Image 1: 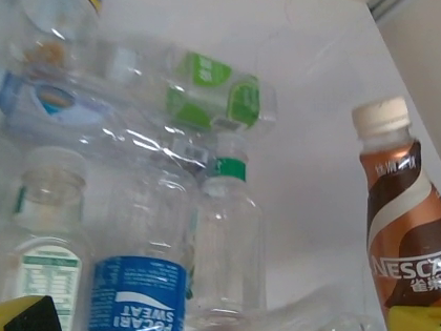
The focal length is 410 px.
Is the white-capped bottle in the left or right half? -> Left
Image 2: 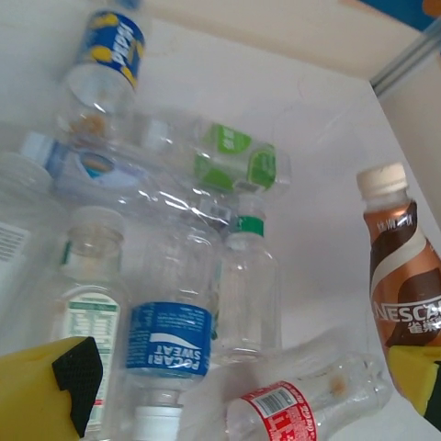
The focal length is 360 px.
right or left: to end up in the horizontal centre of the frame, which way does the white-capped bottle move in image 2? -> Right
